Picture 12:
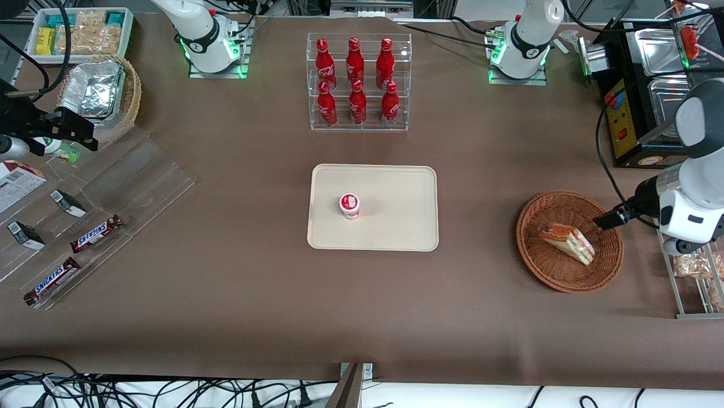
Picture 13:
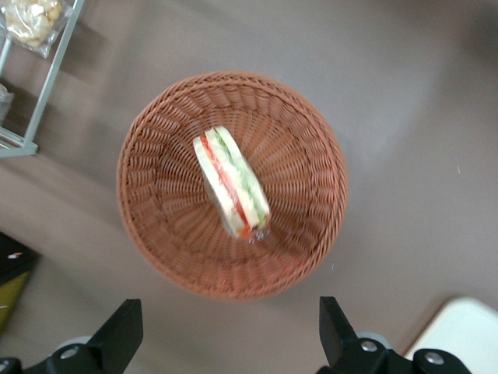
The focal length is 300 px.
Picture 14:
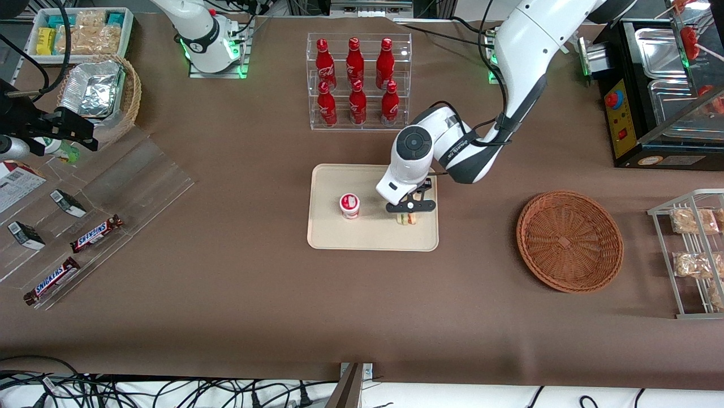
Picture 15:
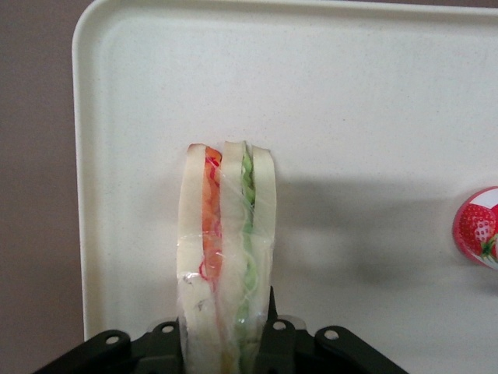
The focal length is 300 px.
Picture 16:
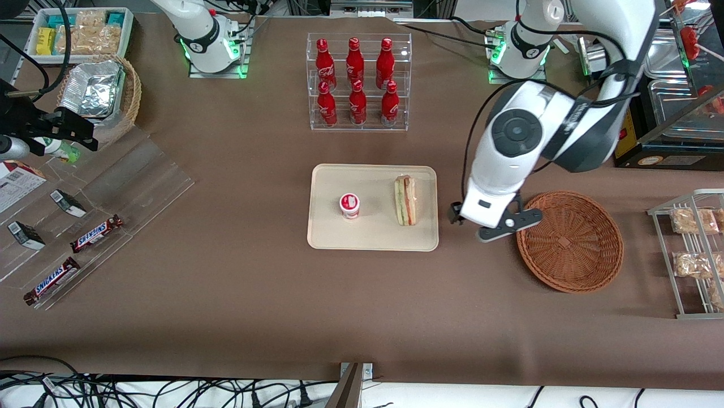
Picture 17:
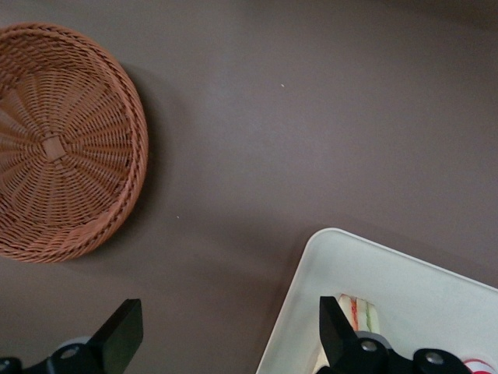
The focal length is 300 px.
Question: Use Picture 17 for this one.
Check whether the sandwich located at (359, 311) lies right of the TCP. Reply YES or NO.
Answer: YES

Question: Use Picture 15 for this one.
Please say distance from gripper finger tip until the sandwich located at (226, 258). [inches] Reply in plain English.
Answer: The Euclidean distance from the gripper fingertips to the sandwich located at (226, 258) is 1.7 inches.

